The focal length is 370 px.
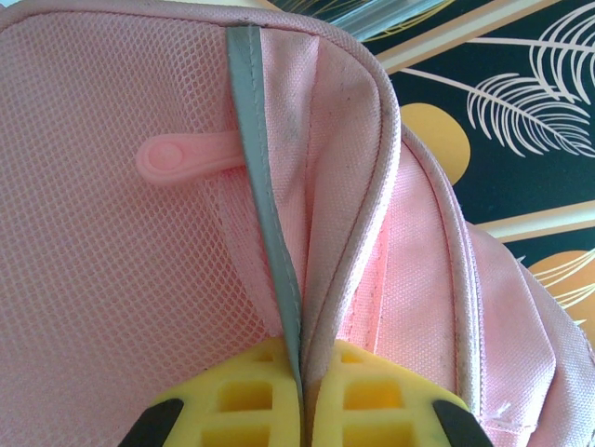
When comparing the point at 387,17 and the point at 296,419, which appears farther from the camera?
the point at 387,17

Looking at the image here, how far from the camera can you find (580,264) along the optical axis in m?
0.609

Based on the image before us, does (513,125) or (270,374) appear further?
(513,125)

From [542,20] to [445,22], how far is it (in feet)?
0.468

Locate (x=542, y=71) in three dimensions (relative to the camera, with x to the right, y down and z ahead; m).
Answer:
(0.394, -0.246, 0.581)

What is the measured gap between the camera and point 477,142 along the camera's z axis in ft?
2.106

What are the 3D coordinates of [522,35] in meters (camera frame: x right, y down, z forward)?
(0.364, -0.304, 0.583)

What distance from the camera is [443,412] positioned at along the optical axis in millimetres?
60

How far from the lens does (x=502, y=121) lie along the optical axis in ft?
2.030

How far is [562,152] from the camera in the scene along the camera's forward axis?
59.0cm

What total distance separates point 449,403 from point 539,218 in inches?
26.88

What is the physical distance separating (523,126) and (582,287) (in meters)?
0.288

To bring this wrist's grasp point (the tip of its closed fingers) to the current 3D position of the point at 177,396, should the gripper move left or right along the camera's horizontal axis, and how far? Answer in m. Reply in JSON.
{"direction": "left", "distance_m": 0.022}

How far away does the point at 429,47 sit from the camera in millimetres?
644

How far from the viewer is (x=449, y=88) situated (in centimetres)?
64.4

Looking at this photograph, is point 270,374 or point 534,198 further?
point 534,198

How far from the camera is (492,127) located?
0.627m

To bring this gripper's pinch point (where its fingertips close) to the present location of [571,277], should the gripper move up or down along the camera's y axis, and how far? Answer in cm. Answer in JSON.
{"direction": "down", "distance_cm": 5.3}

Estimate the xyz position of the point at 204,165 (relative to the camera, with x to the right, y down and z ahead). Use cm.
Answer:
(-2.5, -1.7, 10.3)

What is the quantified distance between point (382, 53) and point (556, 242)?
45.2 centimetres

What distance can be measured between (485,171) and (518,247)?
0.476ft

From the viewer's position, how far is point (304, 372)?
0.260 ft

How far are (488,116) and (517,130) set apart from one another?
5.2 centimetres

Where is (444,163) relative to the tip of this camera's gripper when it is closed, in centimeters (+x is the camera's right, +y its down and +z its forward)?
(27.2, -14.8, 57.8)

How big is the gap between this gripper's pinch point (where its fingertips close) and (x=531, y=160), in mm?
666
